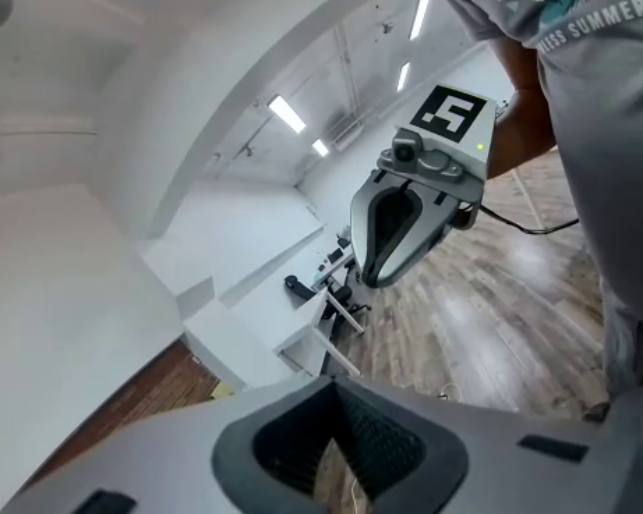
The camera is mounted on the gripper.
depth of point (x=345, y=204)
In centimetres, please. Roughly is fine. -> Around 557 centimetres.
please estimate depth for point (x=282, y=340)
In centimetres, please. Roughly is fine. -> Its depth is about 190 centimetres.
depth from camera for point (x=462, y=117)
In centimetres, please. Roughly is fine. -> It's roughly 14 centimetres from the lens.
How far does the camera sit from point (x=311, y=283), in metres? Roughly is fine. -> I'd estimate 3.56 metres.
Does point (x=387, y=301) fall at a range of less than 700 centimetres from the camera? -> yep
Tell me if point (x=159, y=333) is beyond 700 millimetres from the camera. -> yep
